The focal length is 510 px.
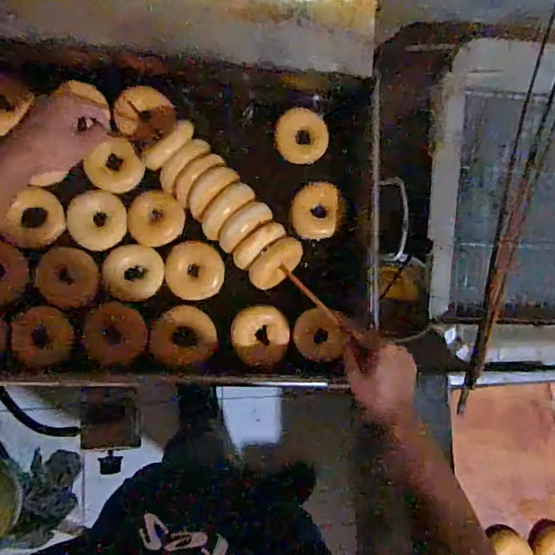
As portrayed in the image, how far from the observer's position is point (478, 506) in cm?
86.0

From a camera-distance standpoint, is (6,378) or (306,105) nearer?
(6,378)

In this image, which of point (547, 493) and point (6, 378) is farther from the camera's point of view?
point (547, 493)

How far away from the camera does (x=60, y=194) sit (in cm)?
81.2

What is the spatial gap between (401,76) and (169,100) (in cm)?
36.5

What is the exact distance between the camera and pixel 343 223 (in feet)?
2.74

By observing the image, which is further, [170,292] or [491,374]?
[491,374]

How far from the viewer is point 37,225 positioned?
0.79 m

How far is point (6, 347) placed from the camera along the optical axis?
0.73 m

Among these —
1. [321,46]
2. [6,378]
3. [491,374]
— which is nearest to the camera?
[6,378]

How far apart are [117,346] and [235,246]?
0.24m

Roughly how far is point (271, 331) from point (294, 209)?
0.20 metres

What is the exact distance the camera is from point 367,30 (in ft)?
2.56

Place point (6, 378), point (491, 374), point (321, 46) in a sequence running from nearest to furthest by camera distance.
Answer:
point (6, 378) < point (321, 46) < point (491, 374)

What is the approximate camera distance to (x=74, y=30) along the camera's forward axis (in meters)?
0.77

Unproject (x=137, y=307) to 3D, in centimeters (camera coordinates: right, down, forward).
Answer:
(-21.6, 4.7, 79.6)

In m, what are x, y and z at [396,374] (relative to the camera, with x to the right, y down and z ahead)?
(0.149, 0.122, 0.635)

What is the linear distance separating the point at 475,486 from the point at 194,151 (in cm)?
72.3

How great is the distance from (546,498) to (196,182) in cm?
79.0

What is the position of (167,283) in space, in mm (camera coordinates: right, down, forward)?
(-172, 11, 805)

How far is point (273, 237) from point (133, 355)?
284 mm

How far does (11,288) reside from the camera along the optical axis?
749mm

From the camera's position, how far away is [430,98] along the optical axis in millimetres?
785
